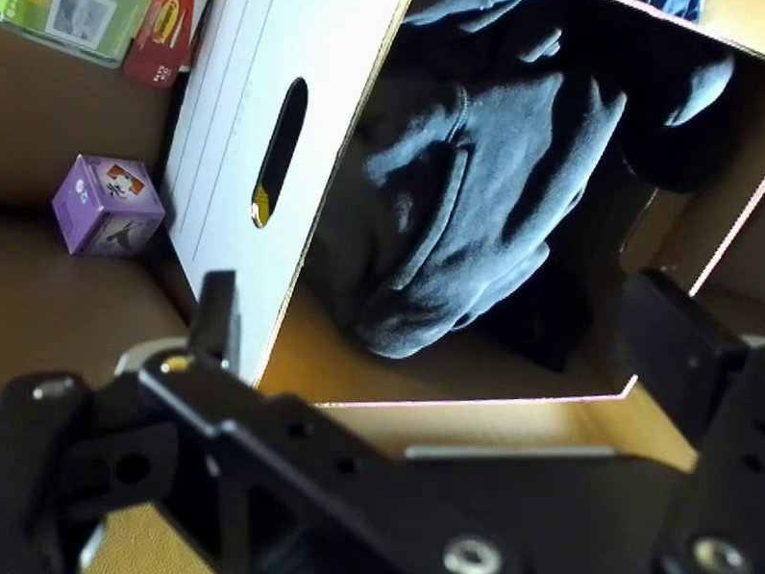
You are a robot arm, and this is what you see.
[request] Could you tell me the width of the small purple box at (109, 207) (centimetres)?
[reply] 9.5 centimetres
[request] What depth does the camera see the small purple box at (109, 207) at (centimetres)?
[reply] 56.1 centimetres
